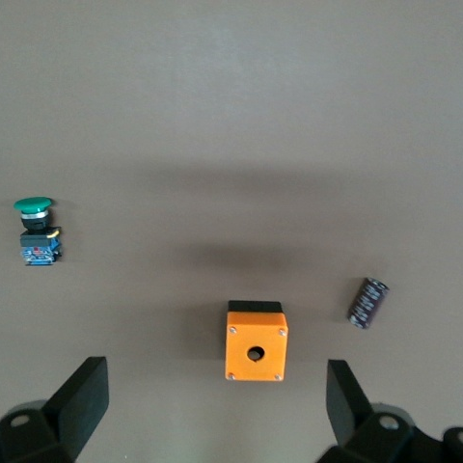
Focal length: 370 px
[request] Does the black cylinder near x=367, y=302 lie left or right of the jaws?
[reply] right
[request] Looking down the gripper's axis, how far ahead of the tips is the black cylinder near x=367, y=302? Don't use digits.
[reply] three hundred eight millimetres
